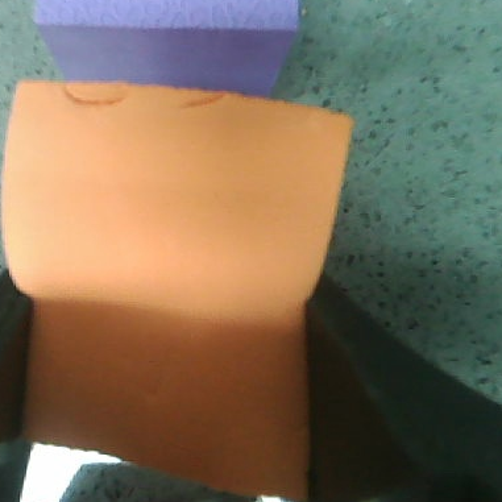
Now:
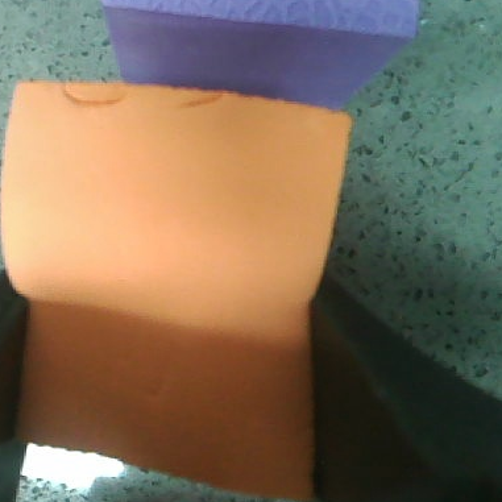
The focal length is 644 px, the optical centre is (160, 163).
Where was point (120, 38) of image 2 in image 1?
[58, 53]
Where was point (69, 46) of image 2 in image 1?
[24, 66]
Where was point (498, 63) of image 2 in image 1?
[403, 53]
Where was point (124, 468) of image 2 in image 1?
hidden
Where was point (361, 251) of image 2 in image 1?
hidden
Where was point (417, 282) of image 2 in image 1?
[345, 250]
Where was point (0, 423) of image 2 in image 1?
on the gripper
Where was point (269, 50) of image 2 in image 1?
[184, 52]
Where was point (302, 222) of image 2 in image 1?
moved
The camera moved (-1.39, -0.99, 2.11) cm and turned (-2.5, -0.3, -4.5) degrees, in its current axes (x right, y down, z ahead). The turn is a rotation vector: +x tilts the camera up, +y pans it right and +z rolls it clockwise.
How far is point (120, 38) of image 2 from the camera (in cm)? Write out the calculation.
Same point in image 1: (58, 53)
Lens distortion: small
Corrected for the turn = (58, 53) rotated by (2.5, 0.3, 4.5) degrees = (71, 16)
Parallax in x = 71 - 120 = -49 px
Pixels from centre = 71 - 160 = -89 px
Depth = (focal length · move right - pixels from centre · move ahead) / parallax = (644 · (-1.39) - (-89) · 2.11) / (-49) = (-895.16 - (-187.79)) / (-49) = -707.37 / (-49) = 14.4 cm
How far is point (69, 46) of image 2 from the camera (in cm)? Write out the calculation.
Same point in image 1: (24, 66)
Lens distortion: small
Corrected for the turn = (24, 66) rotated by (2.5, 0.3, 4.5) degrees = (36, 27)
Parallax in x = 36 - 69 = -33 px
Pixels from centre = 36 - 160 = -124 px
Depth = (focal length · move right - pixels from centre · move ahead) / parallax = (644 · (-1.39) - (-124) · 2.11) / (-33) = (-895.16 - (-261.64)) / (-33) = -633.52 / (-33) = 19.2 cm
